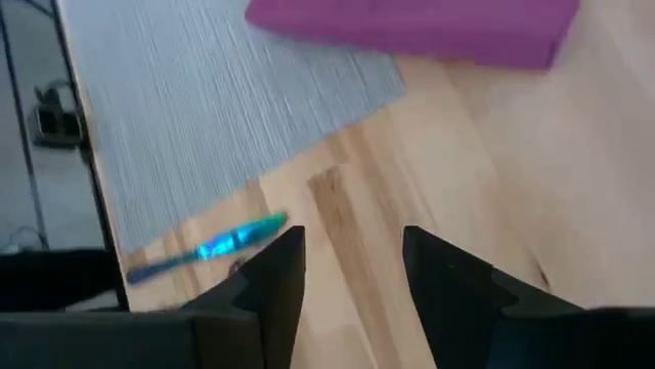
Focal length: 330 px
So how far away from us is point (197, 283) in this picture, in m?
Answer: 0.333 m.
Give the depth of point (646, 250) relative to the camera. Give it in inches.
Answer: 7.1 in.
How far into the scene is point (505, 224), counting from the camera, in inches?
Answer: 8.4 in.
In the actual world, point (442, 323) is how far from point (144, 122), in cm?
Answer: 39.3 cm.
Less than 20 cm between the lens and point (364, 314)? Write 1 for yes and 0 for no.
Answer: 0
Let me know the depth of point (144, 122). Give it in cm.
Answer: 37.7 cm.
